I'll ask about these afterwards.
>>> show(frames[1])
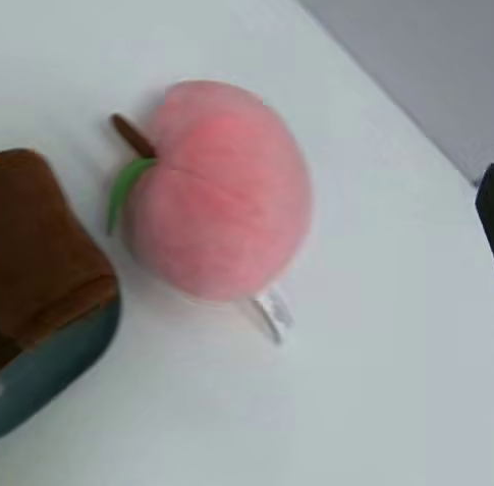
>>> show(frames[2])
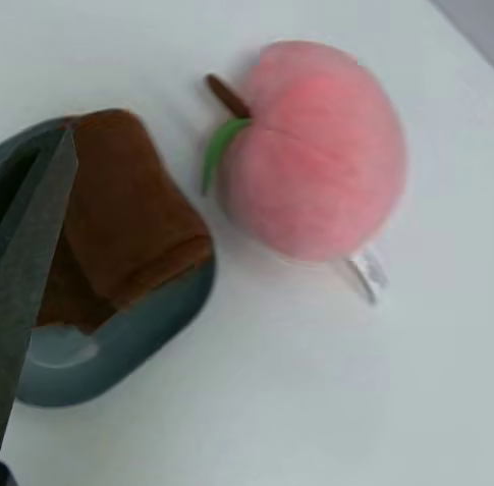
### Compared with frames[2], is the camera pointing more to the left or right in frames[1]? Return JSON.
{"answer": "right"}

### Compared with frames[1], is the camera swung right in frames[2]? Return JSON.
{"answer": "no"}

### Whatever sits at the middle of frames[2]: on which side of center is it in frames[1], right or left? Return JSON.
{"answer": "left"}

